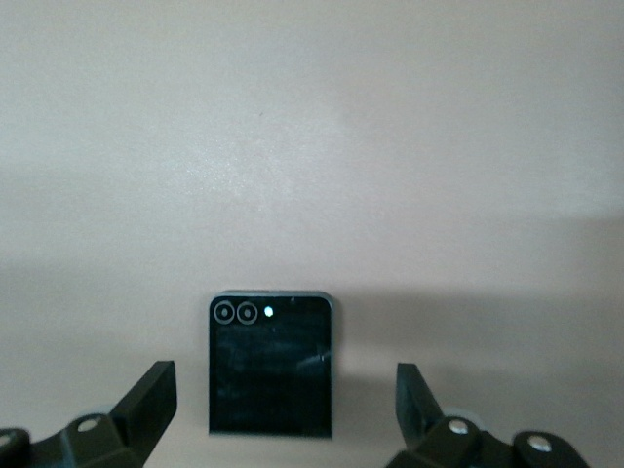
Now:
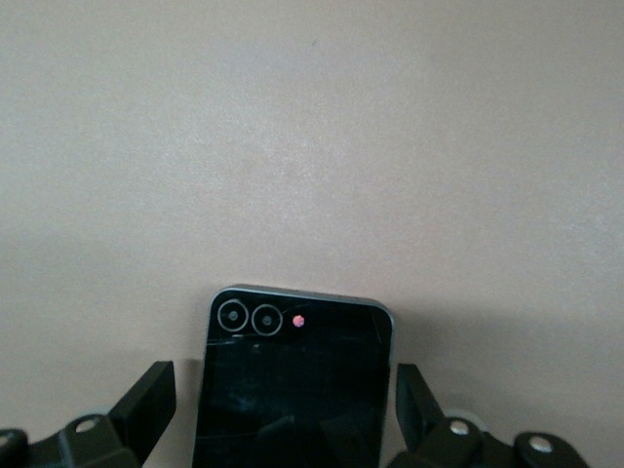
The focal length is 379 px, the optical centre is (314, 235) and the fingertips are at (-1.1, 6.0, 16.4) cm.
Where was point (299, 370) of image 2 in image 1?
[272, 345]
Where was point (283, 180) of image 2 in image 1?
[249, 214]
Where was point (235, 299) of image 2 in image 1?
[225, 301]
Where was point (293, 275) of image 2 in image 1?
[264, 280]
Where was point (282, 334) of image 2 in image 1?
[258, 322]
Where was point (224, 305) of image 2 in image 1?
[218, 306]
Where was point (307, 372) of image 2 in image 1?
[278, 346]
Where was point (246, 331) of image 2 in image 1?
[234, 322]
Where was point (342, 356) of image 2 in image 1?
[300, 332]
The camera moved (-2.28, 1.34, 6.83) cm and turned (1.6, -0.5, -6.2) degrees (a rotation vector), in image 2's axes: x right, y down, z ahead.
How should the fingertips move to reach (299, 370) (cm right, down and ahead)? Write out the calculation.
Match in image 1: (272, 345)
Lens distortion: small
Without the rotation = (272, 345) rotated by (-1.6, 0.5, 6.2) degrees = (263, 351)
Disparity in x = 263 − 299 = -36 px
Pixels from centre = 263 − 314 = -51 px
Depth = (focal length × move right − pixels from centre × move ahead) / disparity = (379 × (-2.28) − (-51) × 6.83) / (-36) = (-864.12 − (-348.33)) / (-36) = -515.79 / (-36) = 14.3 cm
Right of the camera = (x − centre x) × depth / focal length = (299 − 314) × 14.3 / 379 = -0.6 cm
Down from the camera = (y − centre y) × depth / focal length = (370 − 235) × 14.3 / 379 = 5.1 cm
From the fingertips = (right, down, depth) − fingertips = (-0.6, 5.1, 14.3) − (-1.1, 6.0, 16.4) = (0.5, -0.9, -2.1) cm
If I closed now, would that point be between the fingertips? maybe
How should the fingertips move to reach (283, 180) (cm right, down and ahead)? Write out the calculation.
Match in image 1: (249, 214)
Lens distortion: small
Without the rotation = (249, 214) rotated by (-1.6, 0.5, 6.2) degrees = (255, 218)
Disparity in y = 218 − 180 = 38 px
Pixels from centre = 218 − 235 = -17 px
Depth = (focal length × move down − pixels from centre × move ahead) / disparity = (379 × 1.34 − (-17) × 6.83) / 38 = (507.86 − (-116.11)) / 38 = 623.97 / 38 = 16.4 cm
Right of the camera = (x − centre x) × depth / focal length = (283 − 314) × 16.4 / 379 = -1.3 cm
Down from the camera = (y − centre y) × depth / focal length = (180 − 235) × 16.4 / 379 = -2.4 cm
From the fingertips = (right, down, depth) − fingertips = (-1.3, -2.4, 16.4) − (-1.1, 6.0, 16.4) = (-0.2, -8.4, 0.0) cm
If I closed now, would that point be between the fingertips? no
